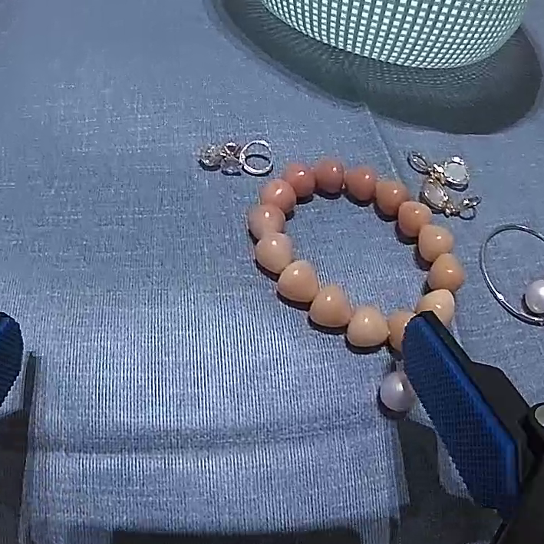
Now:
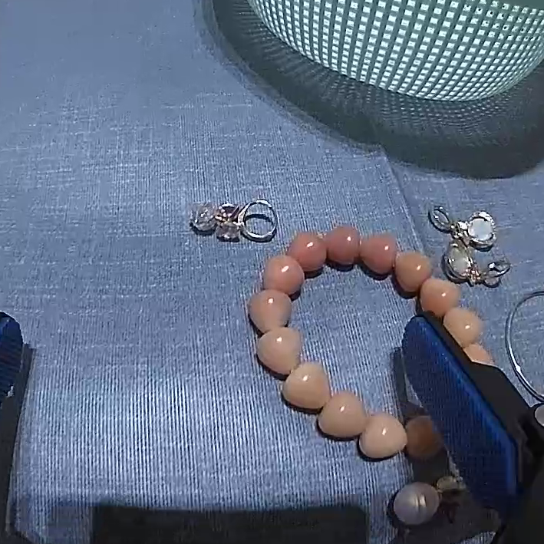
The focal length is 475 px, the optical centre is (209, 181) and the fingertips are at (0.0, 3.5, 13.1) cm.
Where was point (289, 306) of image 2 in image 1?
[283, 221]
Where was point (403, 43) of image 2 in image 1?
[390, 15]
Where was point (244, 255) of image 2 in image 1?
[245, 185]
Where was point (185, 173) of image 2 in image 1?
[194, 122]
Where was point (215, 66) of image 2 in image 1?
[220, 39]
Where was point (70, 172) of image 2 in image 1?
[95, 122]
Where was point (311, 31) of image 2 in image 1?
[306, 10]
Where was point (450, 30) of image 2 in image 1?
[431, 2]
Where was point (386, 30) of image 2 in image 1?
[375, 5]
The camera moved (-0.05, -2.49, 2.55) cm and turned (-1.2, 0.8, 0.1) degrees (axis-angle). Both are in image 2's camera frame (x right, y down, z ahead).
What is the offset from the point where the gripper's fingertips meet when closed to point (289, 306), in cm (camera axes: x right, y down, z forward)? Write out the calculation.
In image 1: (283, 221)
Lens distortion: small
Without the rotation = (283, 221) rotated by (1.2, -0.8, -0.1) degrees = (276, 211)
Parallax in y = 211 - 306 = -95 px
Pixels from centre = 211 - 181 = 30 px
Depth = (focal length * move down - pixels from centre * move ahead) / parallax = (475 * (-2.49) - 30 * 2.55) / (-95) = (-1182.75 - 76.5) / (-95) = -1259.25 / (-95) = 13.3 cm
Right of the camera = (x - centre x) * depth / focal length = (289 - 209) * 13.3 / 475 = 2.2 cm
Down from the camera = (y - centre y) * depth / focal length = (306 - 181) * 13.3 / 475 = 3.5 cm
From the fingertips = (right, down, depth) - fingertips = (2.2, 3.5, 13.3) - (0.0, 3.5, 13.1) = (2.2, 0.0, 0.2) cm
Between the fingers? maybe
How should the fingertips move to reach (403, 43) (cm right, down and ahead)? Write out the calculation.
In image 1: (390, 15)
Lens distortion: too large to triangulate
Estimated depth: about 15.4 cm
Right of the camera: about 6.9 cm
Down from the camera: about -4.9 cm
From the fingertips = (right, down, depth) - fingertips = (6.9, -4.9, 15.4) - (0.0, 3.5, 13.1) = (6.9, -8.4, 2.3) cm
Between the fingers? no
